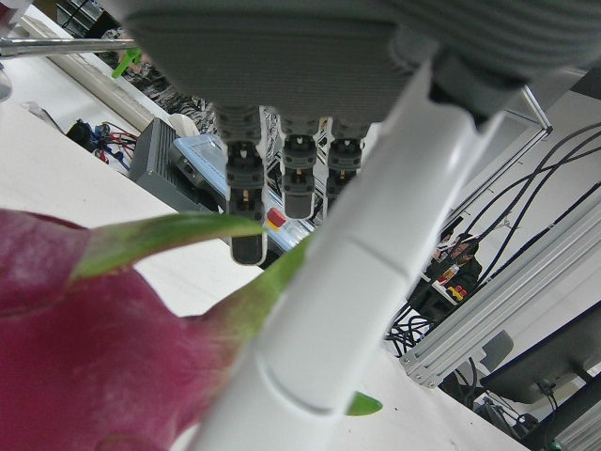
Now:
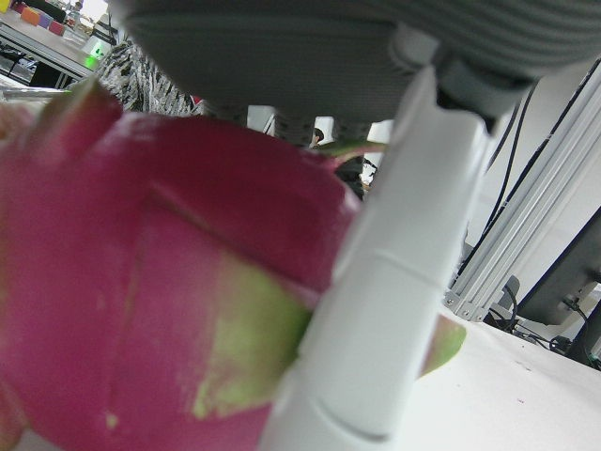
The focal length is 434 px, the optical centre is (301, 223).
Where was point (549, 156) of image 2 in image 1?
[545, 246]
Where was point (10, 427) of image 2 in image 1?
out of view
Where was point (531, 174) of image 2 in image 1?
[522, 259]
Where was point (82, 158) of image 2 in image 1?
out of view
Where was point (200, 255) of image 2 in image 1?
out of view
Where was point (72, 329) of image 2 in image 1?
out of view
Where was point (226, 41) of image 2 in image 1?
on the gripper
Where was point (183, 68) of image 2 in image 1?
on the gripper
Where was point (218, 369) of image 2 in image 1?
out of view
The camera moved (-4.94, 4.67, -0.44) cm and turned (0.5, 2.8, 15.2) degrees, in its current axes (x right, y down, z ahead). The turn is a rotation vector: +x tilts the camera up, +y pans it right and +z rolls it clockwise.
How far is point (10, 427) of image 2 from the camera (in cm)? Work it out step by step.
Match in image 1: out of view, so can't triangulate
Depth by eye ≈ 8.0 cm
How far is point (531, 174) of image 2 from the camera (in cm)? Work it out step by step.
Match in image 1: (522, 259)
Lens distortion: small
Corrected for the turn = (522, 259) rotated by (-0.5, -2.8, -15.2) degrees = (498, 207)
Shift in x = 498 − 531 = -33 px
Pixels from centre = 498 − 301 = 197 px
Depth = (focal length × move right − pixels from centre × move ahead) / shift = (434 × (-4.94) − 197 × (-0.44)) / (-33) = (-2143.96 − (-86.68)) / (-33) = -2057.28 / (-33) = 62.3 cm
